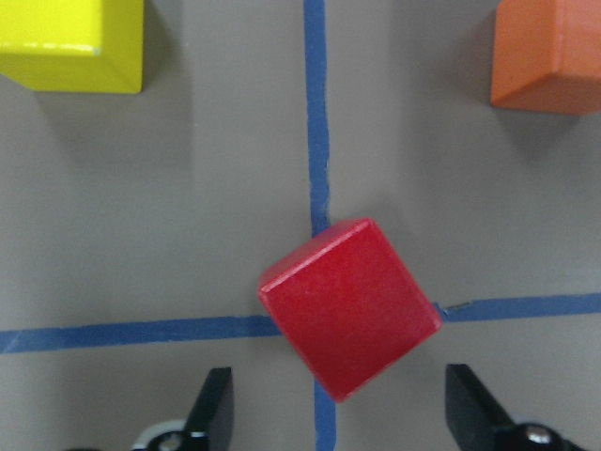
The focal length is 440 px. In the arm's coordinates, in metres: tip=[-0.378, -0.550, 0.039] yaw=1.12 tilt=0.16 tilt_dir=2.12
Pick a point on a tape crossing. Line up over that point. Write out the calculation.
Tape crossing: pixel (255, 326)
Going straight down, the gripper lands at: (336, 383)
Gap right in the picture ≈ -0.031 m
Gap up in the picture ≈ 0.014 m
Picture right, in the arm's axes = (cos(yaw), sin(yaw)) = (cos(1.12), sin(1.12)) = (0.436, 0.900)
Picture up, in the arm's axes = (-sin(yaw), cos(yaw)) = (-0.900, 0.436)
Move = gap right × picture right + gap up × picture up = -0.031 × (0.436, 0.900) + 0.014 × (-0.900, 0.436) = (-0.026, -0.022) m
New position = tip + move = (-0.378, -0.550) + (-0.026, -0.022) = (-0.404, -0.572) m
Length of the move = √((-0.026)² + (-0.022)²) = 0.034 m
Already lined up (within 0.02 m)? 0.034 ≥ 0.02, so no
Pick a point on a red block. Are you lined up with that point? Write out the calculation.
Red block: pixel (349, 306)
Going straight down, the gripper lands at: (336, 383)
Gap right in the picture ≈ 0.004 m
Gap up in the picture ≈ 0.029 m
Picture right, in the arm's axes = (cos(yaw), sin(yaw)) = (cos(1.12), sin(1.12)) = (0.436, 0.900)
Picture up, in the arm's axes = (-sin(yaw), cos(yaw)) = (-0.900, 0.436)
Move = gap right × picture right + gap up × picture up = 0.004 × (0.436, 0.900) + 0.029 × (-0.900, 0.436) = (-0.024, 0.016) m
New position = tip + move = (-0.378, -0.550) + (-0.024, 0.016) = (-0.402, -0.534) m
Length of the move = √((-0.024)² + 0.016²) = 0.029 m
Lined up (within 0.02 m)? 0.029 ≥ 0.02, so no
